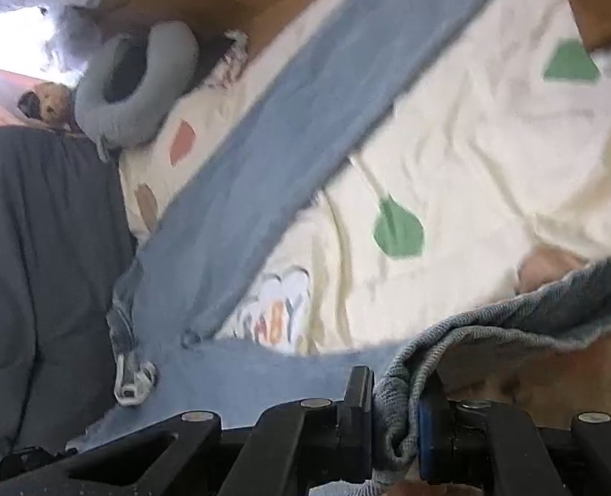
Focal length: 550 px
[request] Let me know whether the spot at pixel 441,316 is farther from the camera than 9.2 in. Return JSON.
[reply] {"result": true}
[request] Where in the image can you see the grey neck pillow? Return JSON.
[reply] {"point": [139, 91]}
